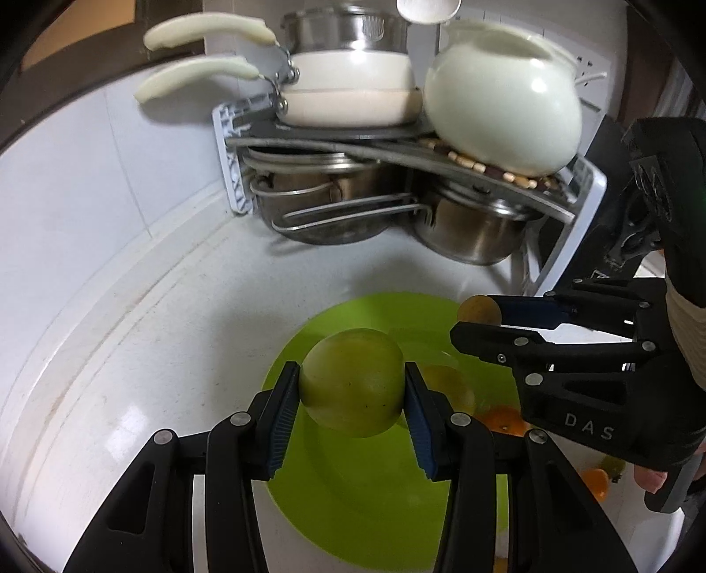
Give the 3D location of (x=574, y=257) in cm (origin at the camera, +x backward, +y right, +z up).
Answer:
(-21.1, 23.5, 4.4)

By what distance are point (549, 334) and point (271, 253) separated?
328mm

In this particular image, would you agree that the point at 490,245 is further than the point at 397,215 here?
No

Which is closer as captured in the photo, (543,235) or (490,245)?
(490,245)

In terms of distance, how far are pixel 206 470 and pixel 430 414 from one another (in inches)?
2.76

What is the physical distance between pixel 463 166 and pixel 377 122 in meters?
0.095

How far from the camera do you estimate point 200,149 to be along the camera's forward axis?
266mm

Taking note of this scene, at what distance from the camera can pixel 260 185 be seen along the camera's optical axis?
0.253 m

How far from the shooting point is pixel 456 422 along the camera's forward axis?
7.5 cm

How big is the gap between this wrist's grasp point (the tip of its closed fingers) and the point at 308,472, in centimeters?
8.3

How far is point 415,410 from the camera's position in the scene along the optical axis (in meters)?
0.091

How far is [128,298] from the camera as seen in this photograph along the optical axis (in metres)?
0.235

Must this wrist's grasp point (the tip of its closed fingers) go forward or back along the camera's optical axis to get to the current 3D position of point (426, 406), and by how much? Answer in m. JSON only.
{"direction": "back", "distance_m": 0.045}

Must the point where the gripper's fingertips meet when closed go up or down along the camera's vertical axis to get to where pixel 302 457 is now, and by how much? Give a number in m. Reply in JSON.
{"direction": "down", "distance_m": 0.069}

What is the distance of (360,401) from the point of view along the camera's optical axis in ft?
0.314

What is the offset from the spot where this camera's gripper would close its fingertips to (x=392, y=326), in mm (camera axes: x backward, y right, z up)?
(-96, 36, 12)

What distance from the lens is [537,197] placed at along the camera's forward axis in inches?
6.75

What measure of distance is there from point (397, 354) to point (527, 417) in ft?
0.192

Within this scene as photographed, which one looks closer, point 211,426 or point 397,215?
point 211,426

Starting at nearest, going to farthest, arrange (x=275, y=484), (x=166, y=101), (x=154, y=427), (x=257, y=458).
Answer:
(x=257, y=458) → (x=275, y=484) → (x=154, y=427) → (x=166, y=101)

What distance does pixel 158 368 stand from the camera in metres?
0.201

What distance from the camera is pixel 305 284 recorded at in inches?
10.78

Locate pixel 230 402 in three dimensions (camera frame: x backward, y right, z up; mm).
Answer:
(-189, -95, -81)

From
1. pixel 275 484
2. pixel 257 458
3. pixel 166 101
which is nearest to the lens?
pixel 257 458

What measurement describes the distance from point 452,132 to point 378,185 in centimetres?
10.2

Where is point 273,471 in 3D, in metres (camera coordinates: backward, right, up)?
(-0.067, -0.023, -0.051)

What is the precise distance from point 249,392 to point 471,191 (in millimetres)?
272
